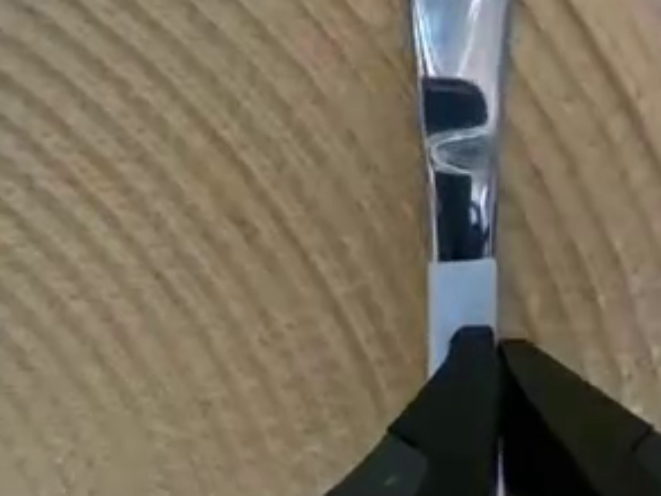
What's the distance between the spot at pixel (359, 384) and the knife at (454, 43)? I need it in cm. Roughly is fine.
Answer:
Around 5 centimetres.
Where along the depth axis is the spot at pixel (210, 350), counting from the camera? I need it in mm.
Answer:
115 millimetres or so.
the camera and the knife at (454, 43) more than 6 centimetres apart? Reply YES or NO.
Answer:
YES
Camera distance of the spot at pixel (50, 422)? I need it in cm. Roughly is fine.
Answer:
I'd say 12 centimetres.
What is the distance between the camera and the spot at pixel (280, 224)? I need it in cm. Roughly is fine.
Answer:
Roughly 11 centimetres from the viewpoint.
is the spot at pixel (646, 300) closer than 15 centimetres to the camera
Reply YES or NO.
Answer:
YES
